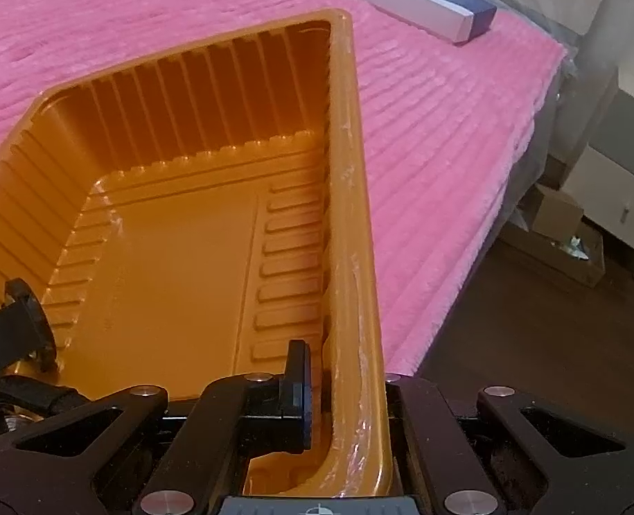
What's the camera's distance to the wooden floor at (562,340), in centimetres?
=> Close to 114.1 centimetres.
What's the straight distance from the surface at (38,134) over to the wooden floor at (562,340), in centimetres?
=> My estimate is 118.6 centimetres.
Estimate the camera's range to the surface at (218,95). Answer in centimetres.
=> 29.1 centimetres, roughly.
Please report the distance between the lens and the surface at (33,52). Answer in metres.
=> Approximately 0.421 metres.
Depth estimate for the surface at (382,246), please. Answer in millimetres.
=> About 342 millimetres from the camera.
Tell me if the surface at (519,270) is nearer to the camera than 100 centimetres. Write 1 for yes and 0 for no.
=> 0
